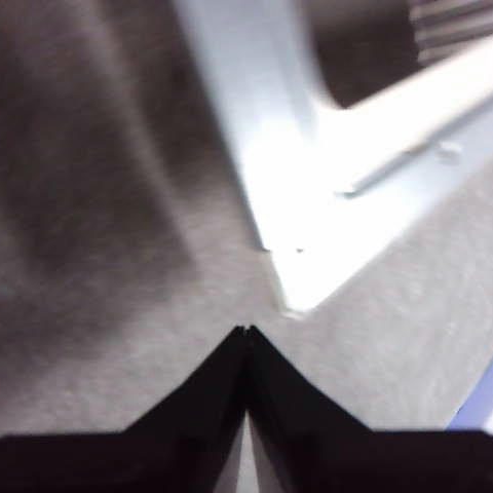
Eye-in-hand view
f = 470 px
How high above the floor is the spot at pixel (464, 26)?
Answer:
~0.9 inches
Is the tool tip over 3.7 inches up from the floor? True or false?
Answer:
false
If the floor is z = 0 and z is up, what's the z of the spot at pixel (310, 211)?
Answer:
~1.8 inches
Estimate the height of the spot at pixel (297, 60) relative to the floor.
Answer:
~1.7 inches
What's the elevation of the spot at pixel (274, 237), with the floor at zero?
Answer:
~1.9 inches
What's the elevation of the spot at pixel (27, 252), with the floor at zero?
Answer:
~0.0 inches
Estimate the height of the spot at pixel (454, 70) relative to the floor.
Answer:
~1.7 inches
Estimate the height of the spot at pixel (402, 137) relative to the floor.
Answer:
~1.8 inches
